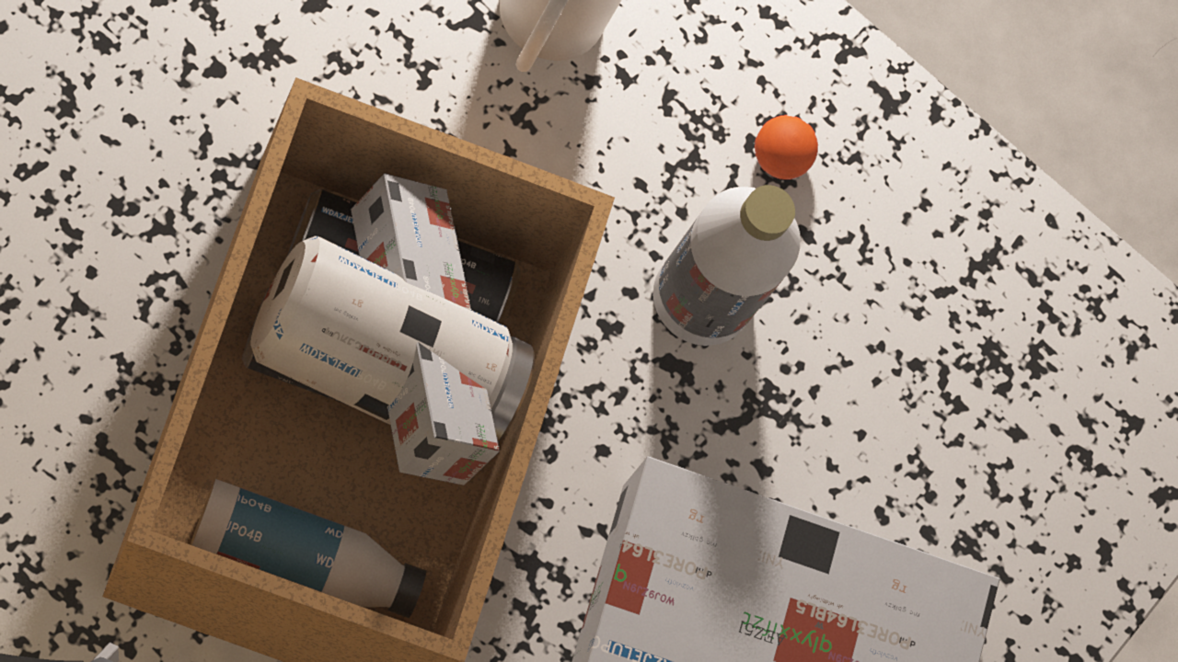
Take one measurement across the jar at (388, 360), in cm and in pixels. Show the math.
Real size ~ 7.7 cm
Opposite edges: (364, 411), (422, 290)
Size in the image = sqrt((422 - 364)**2 + (411 - 290)**2) = 134 px
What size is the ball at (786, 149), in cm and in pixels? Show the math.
Real size ~ 3.9 cm
Opposite edges: (786, 116), (786, 178)
Size in the image = 178 - 116 = 62 px
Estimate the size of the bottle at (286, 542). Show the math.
Real size ~ 13.6 cm
Opposite edges: (201, 511), (420, 591)
Size in the image = sqrt((420 - 201)**2 + (591 - 511)**2) = 233 px
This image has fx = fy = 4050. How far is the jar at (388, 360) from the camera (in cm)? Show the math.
Distance from the camera = focal length * real size / size in the image = 4050 * 7.7 / 134 = 232.7 cm
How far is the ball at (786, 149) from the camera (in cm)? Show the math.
Distance from the camera = focal length * real size / size in the image = 4050 * 3.9 / 62 = 254.8 cm
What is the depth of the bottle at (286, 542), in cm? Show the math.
Distance from the camera = focal length * real size / size in the image = 4050 * 13.6 / 233 = 236.4 cm
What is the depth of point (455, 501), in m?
2.42
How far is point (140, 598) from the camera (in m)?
2.34
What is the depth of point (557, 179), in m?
2.38
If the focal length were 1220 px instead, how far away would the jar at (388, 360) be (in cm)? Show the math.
Distance from the camera = focal length * real size / size in the image = 1220 * 7.7 / 134 = 70.1 cm
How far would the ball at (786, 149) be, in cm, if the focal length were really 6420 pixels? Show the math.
Distance from the camera = focal length * real size / size in the image = 6420 * 3.9 / 62 = 403.8 cm
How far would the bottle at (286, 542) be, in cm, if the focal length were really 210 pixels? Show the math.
Distance from the camera = focal length * real size / size in the image = 210 * 13.6 / 233 = 12.3 cm
